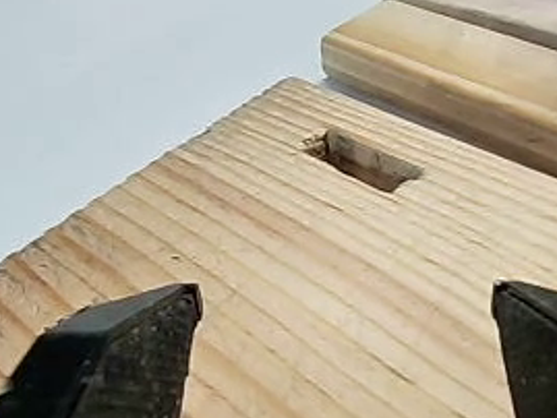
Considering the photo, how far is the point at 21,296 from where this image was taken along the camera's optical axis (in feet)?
0.535

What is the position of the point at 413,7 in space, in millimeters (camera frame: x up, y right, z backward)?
(79, 53, -251)

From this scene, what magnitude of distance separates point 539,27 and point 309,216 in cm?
11.9

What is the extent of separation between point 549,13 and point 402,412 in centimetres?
17.4

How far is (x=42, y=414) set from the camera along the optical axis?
6.2 centimetres

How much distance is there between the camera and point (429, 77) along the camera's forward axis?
21.5cm

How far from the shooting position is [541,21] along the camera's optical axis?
22.6 cm

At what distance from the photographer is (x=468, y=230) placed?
15.8 cm

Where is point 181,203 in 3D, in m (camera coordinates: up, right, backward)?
(0.001, -0.028, -0.183)

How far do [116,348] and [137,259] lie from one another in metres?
0.098

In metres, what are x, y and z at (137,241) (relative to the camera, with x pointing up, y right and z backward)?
(-0.009, -0.038, -0.173)

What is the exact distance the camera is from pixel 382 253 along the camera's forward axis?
15.7 centimetres

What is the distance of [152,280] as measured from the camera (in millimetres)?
161

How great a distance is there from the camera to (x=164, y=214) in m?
0.180

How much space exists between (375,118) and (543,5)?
9.0 centimetres

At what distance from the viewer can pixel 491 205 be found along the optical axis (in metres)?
0.164

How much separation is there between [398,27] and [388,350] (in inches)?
5.81
